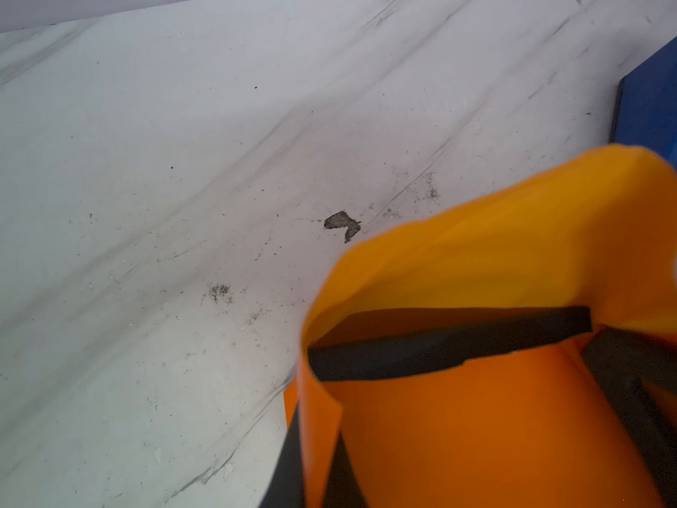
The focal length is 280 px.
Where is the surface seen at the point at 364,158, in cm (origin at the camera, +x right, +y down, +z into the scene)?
(2.3, -8.5, 27.5)

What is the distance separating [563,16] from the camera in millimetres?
325

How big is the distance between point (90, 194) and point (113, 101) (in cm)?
9.6

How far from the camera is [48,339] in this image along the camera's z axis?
0.221m

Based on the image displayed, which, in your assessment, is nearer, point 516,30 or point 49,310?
point 49,310

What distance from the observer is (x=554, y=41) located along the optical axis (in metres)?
0.317

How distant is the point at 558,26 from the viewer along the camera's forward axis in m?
0.322

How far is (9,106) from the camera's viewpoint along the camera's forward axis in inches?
10.34

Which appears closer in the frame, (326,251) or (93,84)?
(326,251)

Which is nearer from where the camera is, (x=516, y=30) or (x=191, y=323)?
(x=191, y=323)

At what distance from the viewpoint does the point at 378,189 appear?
0.269 meters

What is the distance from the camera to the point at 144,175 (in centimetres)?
25.7

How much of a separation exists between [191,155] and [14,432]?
0.254 meters

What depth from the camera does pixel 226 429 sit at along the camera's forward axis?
8.59 inches

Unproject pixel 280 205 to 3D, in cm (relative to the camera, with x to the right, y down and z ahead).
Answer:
(-5.4, -4.2, 25.9)

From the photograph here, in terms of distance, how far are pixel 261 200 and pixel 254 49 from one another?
0.161 m

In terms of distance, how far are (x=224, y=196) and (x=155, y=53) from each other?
0.174 m

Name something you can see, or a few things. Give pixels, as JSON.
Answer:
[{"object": "dark strip", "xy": [444, 347]}]
